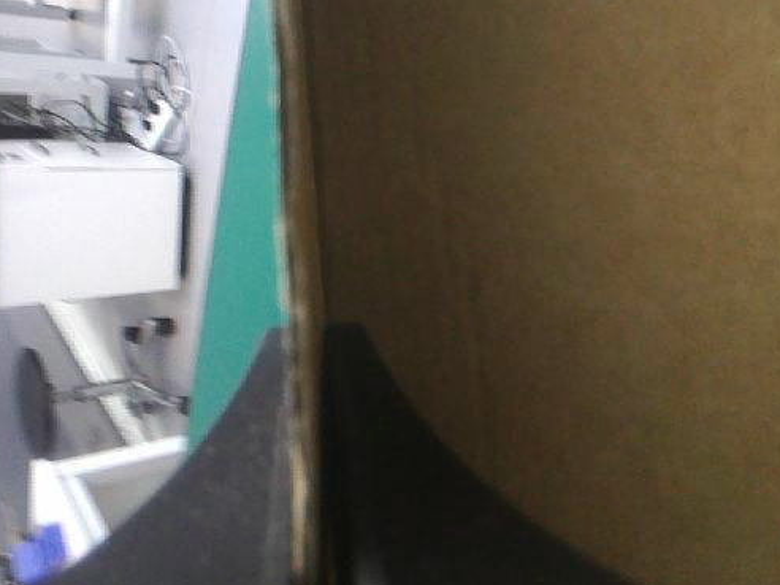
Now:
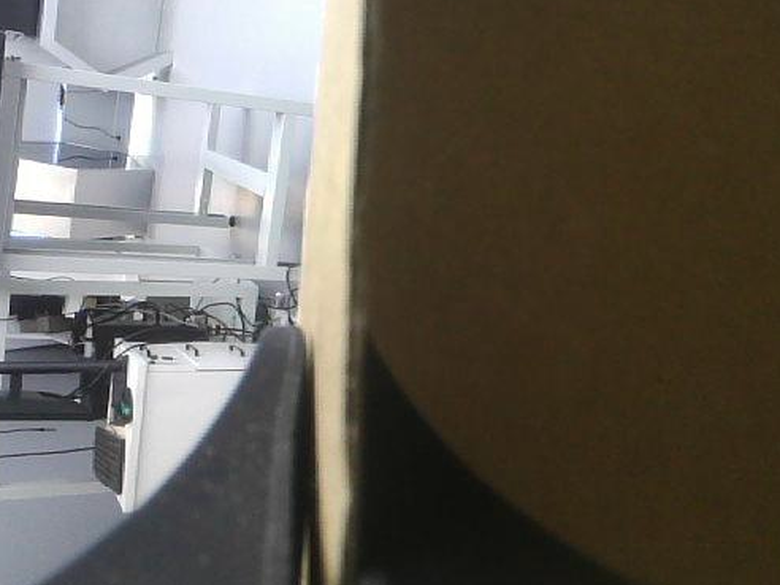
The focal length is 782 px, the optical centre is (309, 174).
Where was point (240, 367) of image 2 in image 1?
[94, 162]
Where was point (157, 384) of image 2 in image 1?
[6, 183]
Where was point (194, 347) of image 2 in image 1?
[41, 145]
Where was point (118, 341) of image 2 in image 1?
out of view
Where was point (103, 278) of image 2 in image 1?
out of view
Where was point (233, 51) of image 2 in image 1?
out of view
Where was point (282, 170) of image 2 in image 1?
out of view
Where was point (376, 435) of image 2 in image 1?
on the gripper
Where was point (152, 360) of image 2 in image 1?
out of view
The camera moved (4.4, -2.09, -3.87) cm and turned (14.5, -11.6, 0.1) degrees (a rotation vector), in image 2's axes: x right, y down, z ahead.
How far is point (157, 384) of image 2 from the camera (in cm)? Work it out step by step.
Match in image 1: (6, 183)
Lens distortion: small
With the camera's turn undone = (6, 183) rotated by (-14.5, 11.6, -0.1) degrees = (171, 381)
Shift in x = 171 - 157 = 14 px
Pixels from centre = 171 - 309 = -138 px
Depth = (focal length * move right - pixels from centre * move ahead) / shift = (782 * 4.4 - (-138) * (-3.87)) / 14 = (3440.8 - 534.06) / 14 = 2906.74 / 14 = 207.6 cm
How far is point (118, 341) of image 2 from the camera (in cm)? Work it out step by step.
Match in image 1: out of view, so can't triangulate
Depth: about 246.5 cm
